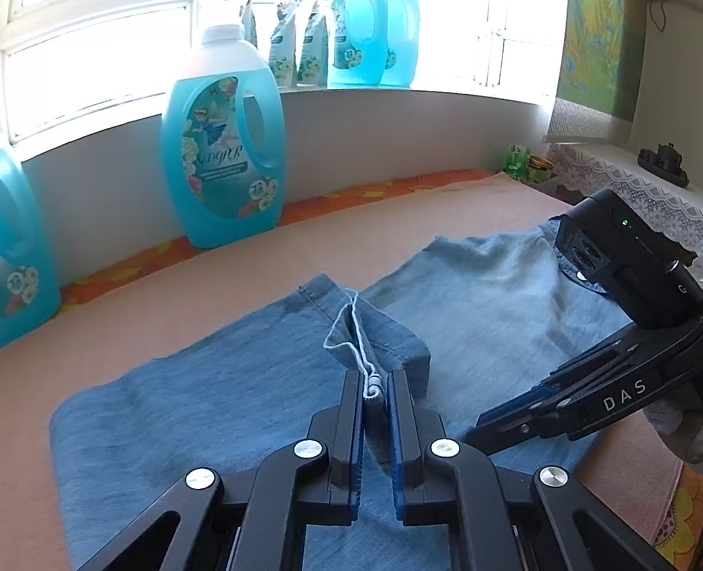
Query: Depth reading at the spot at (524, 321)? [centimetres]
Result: About 29.0 centimetres.
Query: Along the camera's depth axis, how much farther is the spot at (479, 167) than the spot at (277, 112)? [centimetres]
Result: About 37.8 centimetres.
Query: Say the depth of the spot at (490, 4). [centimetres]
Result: About 134.8 centimetres.
